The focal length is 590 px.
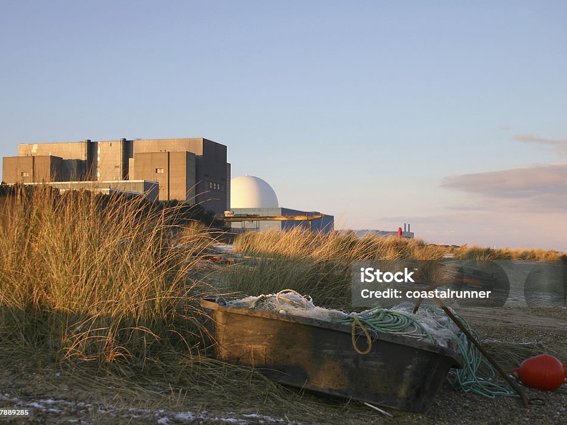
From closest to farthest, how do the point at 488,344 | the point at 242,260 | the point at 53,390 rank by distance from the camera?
the point at 53,390 < the point at 488,344 < the point at 242,260

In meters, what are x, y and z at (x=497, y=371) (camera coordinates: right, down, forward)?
(2.07, 1.53, 5.62)

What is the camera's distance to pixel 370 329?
473 centimetres

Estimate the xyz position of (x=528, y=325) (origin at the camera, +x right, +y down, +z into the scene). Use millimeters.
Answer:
(4213, 1949, 9999)

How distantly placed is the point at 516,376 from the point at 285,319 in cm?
269

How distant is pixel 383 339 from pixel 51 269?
10.2ft

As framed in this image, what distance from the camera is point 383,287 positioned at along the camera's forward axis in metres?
11.1

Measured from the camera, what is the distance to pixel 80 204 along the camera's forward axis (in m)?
6.03

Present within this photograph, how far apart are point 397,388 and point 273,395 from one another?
99 cm

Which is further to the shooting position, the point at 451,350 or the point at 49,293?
the point at 49,293

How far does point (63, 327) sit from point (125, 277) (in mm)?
677

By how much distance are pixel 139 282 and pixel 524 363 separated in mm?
3848

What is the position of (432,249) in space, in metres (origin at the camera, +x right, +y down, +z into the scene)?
(4.59, 1.15, 17.92)

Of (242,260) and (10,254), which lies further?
(242,260)

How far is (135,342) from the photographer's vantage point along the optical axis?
5.13 metres

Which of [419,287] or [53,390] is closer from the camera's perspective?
[53,390]

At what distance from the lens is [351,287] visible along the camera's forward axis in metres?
8.58

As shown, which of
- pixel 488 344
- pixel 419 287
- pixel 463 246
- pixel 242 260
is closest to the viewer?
pixel 488 344

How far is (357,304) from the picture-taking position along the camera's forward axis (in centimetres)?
863

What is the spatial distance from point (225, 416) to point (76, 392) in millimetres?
1142

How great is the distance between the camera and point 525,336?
862cm

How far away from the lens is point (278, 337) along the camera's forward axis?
16.2ft

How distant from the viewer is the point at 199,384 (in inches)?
194
